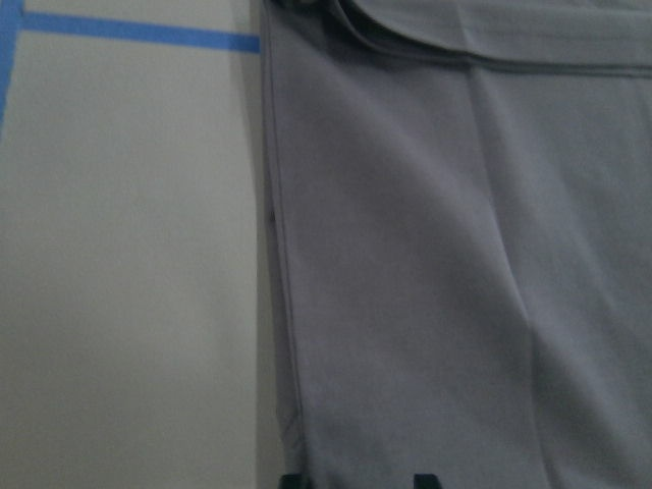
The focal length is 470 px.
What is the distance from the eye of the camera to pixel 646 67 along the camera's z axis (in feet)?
0.858

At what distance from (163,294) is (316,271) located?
61mm

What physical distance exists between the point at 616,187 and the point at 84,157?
0.249m

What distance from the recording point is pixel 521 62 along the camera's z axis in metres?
0.245

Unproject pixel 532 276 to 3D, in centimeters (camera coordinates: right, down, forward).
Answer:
(9.3, 1.3, 21.5)

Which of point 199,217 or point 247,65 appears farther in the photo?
point 247,65

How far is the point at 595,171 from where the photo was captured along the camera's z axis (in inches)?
9.36

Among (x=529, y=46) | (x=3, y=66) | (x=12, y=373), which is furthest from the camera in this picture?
(x=529, y=46)

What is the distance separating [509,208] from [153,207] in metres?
0.160

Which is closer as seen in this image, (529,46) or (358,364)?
(358,364)

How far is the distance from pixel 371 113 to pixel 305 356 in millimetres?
115

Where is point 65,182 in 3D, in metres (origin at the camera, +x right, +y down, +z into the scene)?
(-0.104, -0.026, 0.188)

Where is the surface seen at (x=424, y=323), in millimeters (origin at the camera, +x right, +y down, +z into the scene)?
(41, 32, 200)

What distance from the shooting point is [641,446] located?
0.206 metres

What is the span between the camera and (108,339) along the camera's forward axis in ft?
0.579

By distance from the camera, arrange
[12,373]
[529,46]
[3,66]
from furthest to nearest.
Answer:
[529,46] → [3,66] → [12,373]

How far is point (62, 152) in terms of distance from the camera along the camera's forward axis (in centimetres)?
19.1

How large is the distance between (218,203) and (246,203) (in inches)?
0.44

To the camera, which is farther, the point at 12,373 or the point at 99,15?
the point at 99,15

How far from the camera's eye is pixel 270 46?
0.218m

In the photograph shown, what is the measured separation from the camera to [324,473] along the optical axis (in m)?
0.170

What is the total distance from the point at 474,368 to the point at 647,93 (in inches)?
7.32

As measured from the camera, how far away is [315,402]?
17.8 cm
